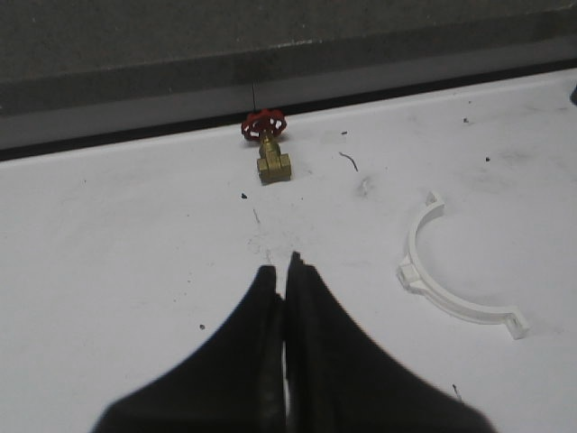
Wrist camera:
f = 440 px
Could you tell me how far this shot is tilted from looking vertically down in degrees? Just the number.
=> 37
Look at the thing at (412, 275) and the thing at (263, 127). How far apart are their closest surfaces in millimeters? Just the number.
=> 134
